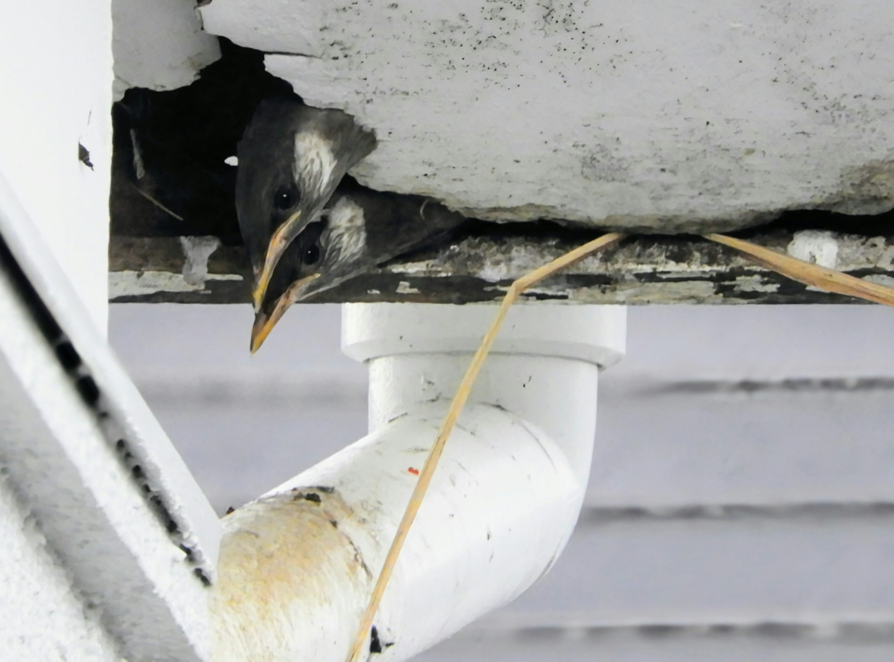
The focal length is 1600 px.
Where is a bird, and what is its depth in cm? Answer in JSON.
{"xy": [290, 174], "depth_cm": 41.8}
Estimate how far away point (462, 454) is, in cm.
53.2
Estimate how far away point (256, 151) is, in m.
0.420
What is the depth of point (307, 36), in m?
0.391
